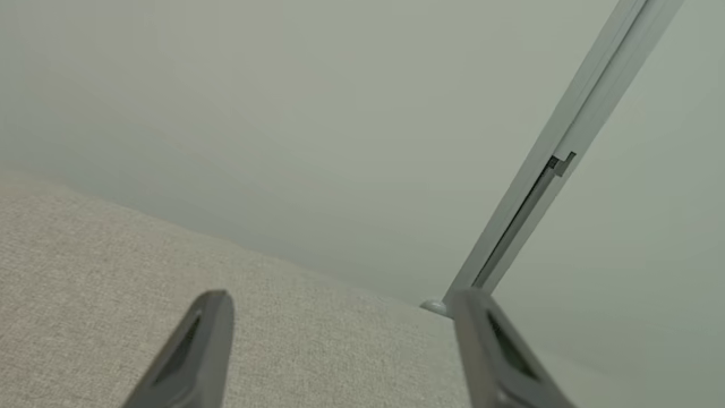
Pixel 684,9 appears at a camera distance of 0.669 m.
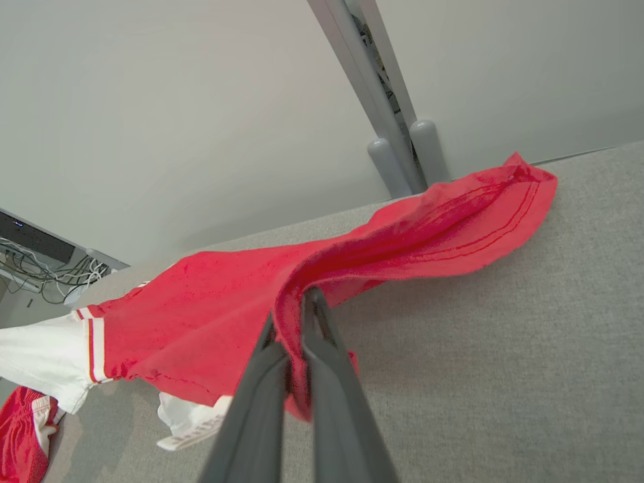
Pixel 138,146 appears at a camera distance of 0.606 m.
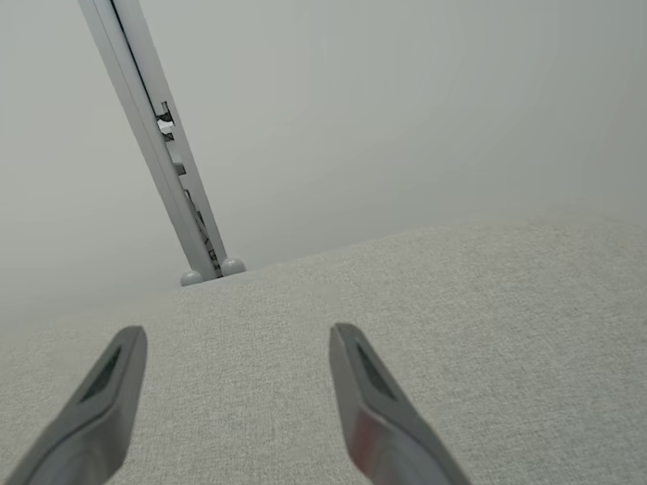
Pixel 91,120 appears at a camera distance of 0.620 m.
